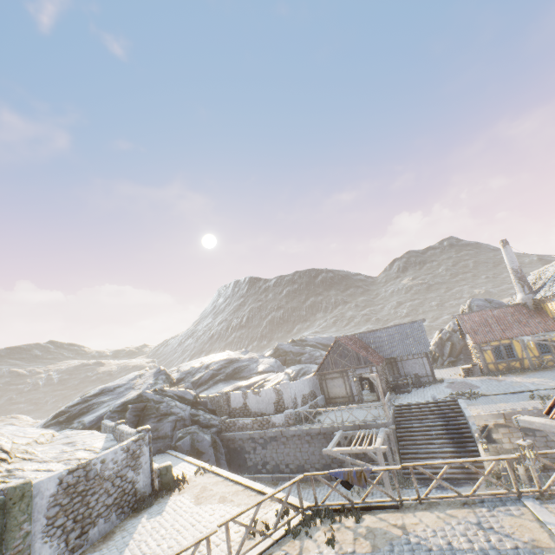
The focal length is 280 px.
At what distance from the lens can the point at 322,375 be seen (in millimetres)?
26562

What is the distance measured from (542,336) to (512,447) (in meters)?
11.5

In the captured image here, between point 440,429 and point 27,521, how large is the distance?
21.6 metres

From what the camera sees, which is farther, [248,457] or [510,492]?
[248,457]

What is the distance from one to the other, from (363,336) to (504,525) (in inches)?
959

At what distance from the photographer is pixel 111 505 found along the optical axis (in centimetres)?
1181

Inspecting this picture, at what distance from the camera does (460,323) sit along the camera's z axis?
28141mm

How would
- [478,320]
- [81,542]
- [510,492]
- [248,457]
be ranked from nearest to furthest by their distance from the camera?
[510,492] → [81,542] → [248,457] → [478,320]

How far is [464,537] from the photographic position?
7.49 m

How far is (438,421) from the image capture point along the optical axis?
19328 millimetres

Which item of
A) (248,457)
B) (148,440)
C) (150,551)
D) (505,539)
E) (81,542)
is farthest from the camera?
(248,457)

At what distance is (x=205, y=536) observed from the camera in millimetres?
7746

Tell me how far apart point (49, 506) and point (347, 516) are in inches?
406

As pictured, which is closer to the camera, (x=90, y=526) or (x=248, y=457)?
(x=90, y=526)

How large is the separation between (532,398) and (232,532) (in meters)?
18.7

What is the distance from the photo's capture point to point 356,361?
2511 centimetres

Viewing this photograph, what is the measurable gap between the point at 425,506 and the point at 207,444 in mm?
17401

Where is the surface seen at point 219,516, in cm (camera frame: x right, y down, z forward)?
(-226, 938, 1090)

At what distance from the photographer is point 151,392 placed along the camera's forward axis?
24.7 meters

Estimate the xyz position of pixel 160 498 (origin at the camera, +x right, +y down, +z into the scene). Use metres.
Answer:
(-5.70, 10.79, 13.56)

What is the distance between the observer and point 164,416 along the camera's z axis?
2292 cm

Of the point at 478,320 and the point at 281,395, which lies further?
the point at 478,320

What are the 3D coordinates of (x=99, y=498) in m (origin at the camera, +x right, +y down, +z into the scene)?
(-7.33, 9.08, 11.41)
